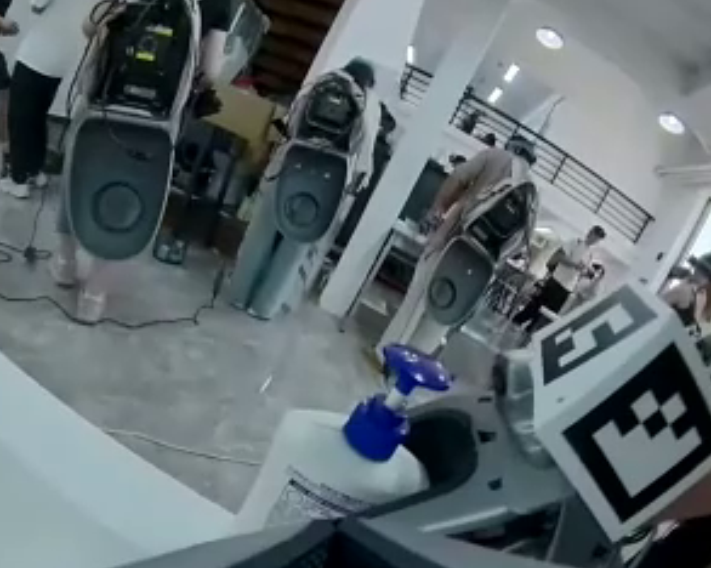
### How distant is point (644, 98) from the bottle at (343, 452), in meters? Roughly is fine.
8.81 m

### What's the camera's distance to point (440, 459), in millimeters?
193 mm

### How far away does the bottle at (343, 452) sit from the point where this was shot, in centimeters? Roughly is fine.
17 cm

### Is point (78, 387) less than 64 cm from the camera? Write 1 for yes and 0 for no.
0

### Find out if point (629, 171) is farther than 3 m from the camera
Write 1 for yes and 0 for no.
1

